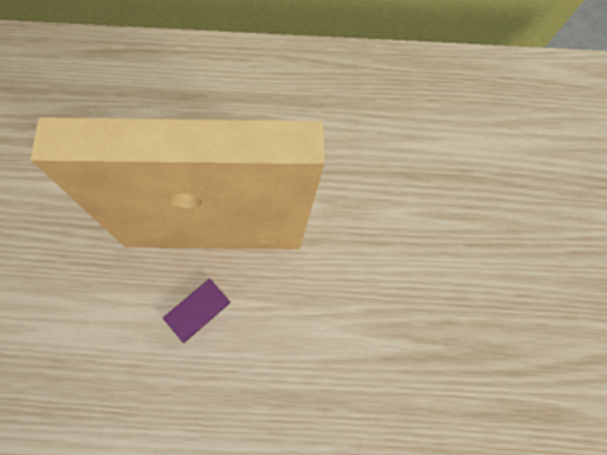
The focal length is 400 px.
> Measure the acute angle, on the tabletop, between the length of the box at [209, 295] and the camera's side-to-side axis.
Approximately 44 deg.
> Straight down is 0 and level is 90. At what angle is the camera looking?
Approximately 21 deg.
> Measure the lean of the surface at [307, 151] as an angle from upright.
Approximately 90 deg.
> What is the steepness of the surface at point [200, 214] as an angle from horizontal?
Approximately 90 deg.
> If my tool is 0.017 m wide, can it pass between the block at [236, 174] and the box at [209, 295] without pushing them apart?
Yes.
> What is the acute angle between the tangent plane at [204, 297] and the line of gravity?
Approximately 90 deg.
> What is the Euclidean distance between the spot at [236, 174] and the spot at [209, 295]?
Approximately 0.175 m.
